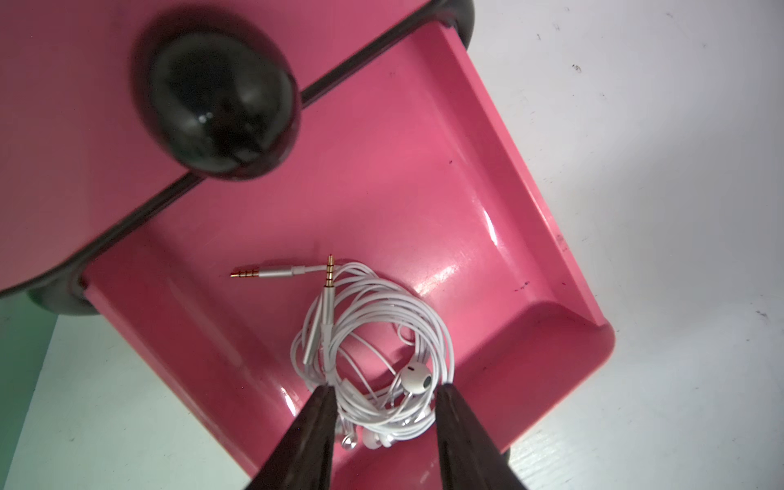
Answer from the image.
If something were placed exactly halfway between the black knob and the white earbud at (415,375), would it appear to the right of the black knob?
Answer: yes
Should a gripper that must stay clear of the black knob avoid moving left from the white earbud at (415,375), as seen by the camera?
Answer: yes
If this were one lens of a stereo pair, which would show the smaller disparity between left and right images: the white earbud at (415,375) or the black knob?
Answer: the white earbud
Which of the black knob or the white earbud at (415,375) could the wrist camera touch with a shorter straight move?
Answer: the black knob
